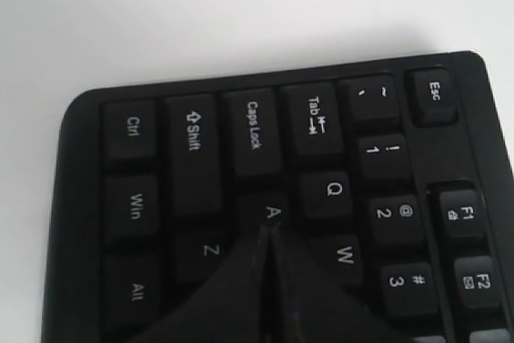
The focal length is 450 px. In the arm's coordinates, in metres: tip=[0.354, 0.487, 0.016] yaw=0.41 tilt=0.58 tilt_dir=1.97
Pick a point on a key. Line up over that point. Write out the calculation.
Key: pixel (273, 212)
Spot straight below the gripper: (266, 275)
Gap right in the image ~ 0.002 m
Gap up in the image ~ 0.019 m
Image right, in the arm's axes = (cos(yaw), sin(yaw)) = (cos(0.41), sin(0.41)) = (0.917, 0.399)
Image up, in the arm's axes = (-sin(yaw), cos(yaw)) = (-0.399, 0.917)
Move = gap right * image right + gap up * image up = 0.002 * (0.917, 0.399) + 0.019 * (-0.399, 0.917) = (-0.006, 0.018) m
Target = tip + move = (0.354, 0.487) + (-0.006, 0.018) = (0.348, 0.505) m
Length of the move = sqrt((-0.006)**2 + 0.018**2) = 0.019 m
Lined up before moving (within 0.02 m)? 0.019 < 0.02, so yes
